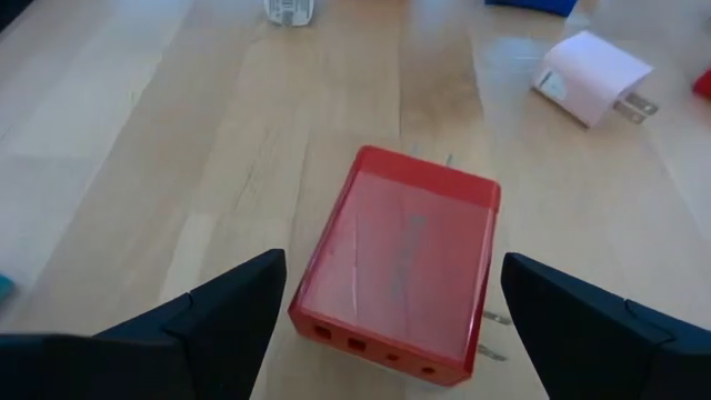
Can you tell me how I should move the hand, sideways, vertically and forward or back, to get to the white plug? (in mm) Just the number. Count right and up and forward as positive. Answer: (110, 54, 103)
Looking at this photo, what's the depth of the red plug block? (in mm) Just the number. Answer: 91
